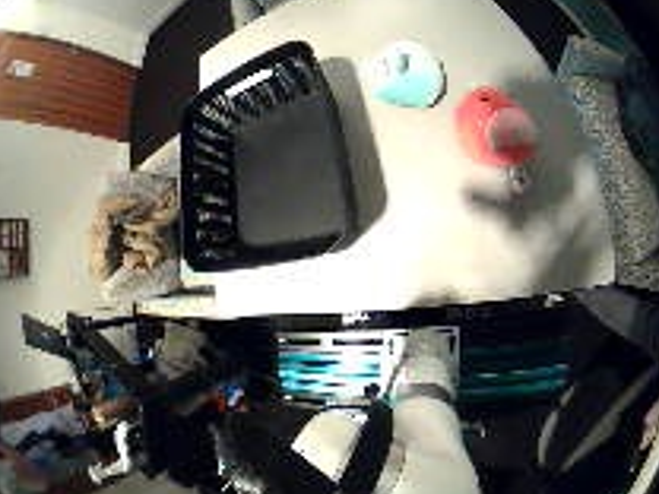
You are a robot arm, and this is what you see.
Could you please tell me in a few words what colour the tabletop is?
White or off-white
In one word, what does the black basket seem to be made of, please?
Plastic
Range to the surface at [74, 144]?
The surface at [74, 144] sits about 144 centimetres away.
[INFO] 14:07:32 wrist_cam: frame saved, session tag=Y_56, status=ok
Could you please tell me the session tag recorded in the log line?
The tag is Y_56
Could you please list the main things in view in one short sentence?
A white table holds a black basket, a red object and a round white and light blue object, with a crumpled tan item beside the table.
